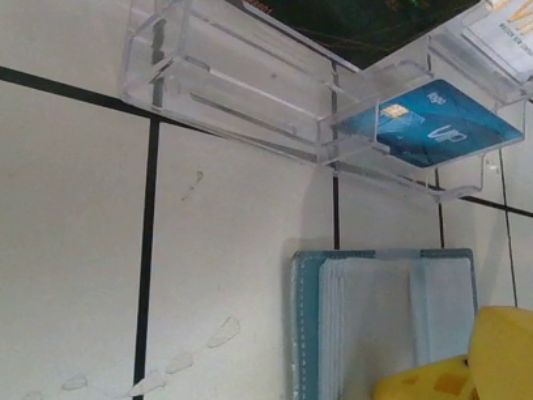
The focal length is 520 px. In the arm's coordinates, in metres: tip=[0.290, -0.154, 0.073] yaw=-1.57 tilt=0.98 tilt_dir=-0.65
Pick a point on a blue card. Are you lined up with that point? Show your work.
Blue card: at (442, 124)
Spot straight below the gripper: (57, 313)
Error right in the picture ≈ 0.159 m
Error up in the picture ≈ 0.077 m
Picture right, in the arm's axes = (cos(yaw), sin(yaw)) = (cos(-1.57), sin(-1.57)) = (0.001, -1.000)
Picture up, in the arm's axes = (-sin(yaw), cos(yaw)) = (1.000, 0.001)
Move = error right × picture right + error up × picture up = 0.159 × (0.001, -1.000) + 0.077 × (1.000, 0.001) = (0.077, -0.159) m
Target = tip + move = (0.290, -0.154) + (0.077, -0.159) = (0.367, -0.313) m
Length of the move = √(0.077² + (-0.159)²) = 0.177 m
Lined up (within 0.02 m)? 0.177 ≥ 0.02, so no
